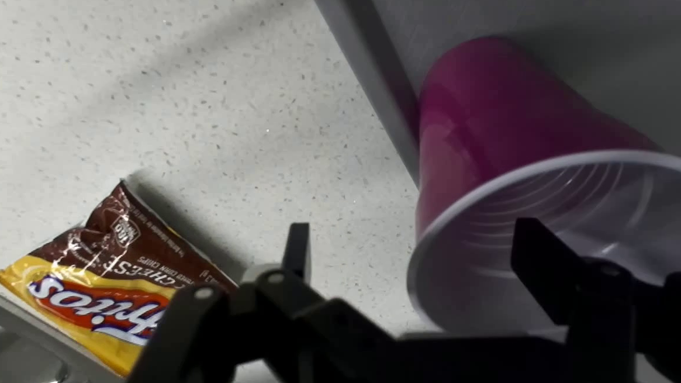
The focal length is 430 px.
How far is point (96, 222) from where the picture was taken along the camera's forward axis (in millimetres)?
272

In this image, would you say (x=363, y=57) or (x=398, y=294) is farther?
(x=398, y=294)

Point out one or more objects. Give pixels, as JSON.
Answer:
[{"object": "purple cup", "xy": [481, 104]}]

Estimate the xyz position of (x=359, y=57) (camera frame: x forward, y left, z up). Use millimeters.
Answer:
(217, -10, 67)

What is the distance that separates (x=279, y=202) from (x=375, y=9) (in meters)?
0.14

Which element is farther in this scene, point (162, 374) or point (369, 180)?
point (369, 180)

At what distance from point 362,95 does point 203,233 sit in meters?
0.15

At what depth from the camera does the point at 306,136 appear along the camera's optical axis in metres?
0.25

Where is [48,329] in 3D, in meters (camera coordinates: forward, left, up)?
(0.382, 0.264, -0.125)

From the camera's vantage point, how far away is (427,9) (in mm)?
201

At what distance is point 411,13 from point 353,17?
1.07 inches

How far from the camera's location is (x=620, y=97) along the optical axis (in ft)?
0.74

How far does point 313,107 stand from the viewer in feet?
0.78

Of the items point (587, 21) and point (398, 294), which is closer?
point (587, 21)

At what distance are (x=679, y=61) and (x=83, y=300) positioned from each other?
1.226 ft

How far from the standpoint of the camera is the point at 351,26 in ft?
0.68

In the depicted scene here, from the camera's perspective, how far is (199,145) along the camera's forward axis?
0.836ft

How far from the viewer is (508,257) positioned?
18.1 cm
